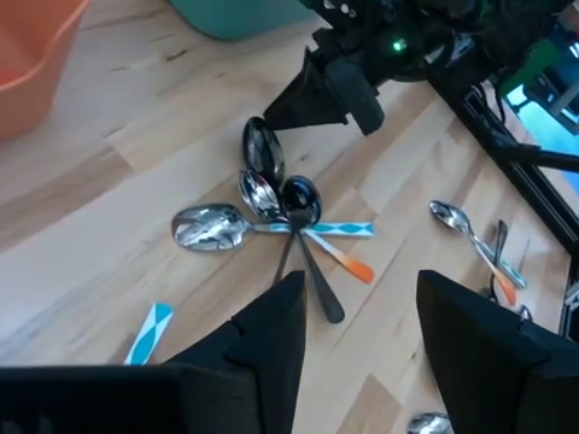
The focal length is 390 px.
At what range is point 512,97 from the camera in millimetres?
2132

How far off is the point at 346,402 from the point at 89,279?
0.224m

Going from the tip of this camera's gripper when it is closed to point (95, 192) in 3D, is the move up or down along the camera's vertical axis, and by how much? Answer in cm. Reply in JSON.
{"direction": "up", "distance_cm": 3.8}

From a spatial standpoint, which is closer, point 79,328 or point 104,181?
point 79,328

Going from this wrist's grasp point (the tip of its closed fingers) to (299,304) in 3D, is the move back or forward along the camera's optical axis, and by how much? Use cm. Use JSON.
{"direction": "back", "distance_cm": 2.0}

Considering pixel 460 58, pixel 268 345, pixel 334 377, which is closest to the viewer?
pixel 268 345

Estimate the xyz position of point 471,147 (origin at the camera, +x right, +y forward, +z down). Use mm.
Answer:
(287, 593, -110)

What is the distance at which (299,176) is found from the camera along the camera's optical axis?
39.6 centimetres

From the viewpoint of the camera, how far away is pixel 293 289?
0.092m

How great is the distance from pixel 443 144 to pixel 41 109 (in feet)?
1.581

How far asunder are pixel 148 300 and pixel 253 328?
0.240 m

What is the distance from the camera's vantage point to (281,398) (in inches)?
2.93

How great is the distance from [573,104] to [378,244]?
2129mm

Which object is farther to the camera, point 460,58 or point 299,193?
point 460,58

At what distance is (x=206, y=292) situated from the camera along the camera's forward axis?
0.311 m

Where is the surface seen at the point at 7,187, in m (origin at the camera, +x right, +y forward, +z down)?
(-0.186, 0.277, -0.019)

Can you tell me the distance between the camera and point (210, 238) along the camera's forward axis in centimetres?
32.5

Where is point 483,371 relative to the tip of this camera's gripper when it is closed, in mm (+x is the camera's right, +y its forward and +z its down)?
(14, -40, 8)

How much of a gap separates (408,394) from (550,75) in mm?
2192

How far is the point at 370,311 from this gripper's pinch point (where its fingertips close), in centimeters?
28.7

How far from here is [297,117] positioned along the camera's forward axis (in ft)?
1.150

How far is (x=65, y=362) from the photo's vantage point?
0.831 feet

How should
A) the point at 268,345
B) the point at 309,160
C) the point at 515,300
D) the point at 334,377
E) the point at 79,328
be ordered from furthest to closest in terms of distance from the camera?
the point at 515,300 → the point at 309,160 → the point at 334,377 → the point at 79,328 → the point at 268,345

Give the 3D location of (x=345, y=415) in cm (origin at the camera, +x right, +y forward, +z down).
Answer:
(4.8, 32.4, 16.8)

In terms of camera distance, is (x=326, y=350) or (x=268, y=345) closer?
(x=268, y=345)

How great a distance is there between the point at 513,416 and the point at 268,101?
1.302 ft

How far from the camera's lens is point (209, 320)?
0.303 m
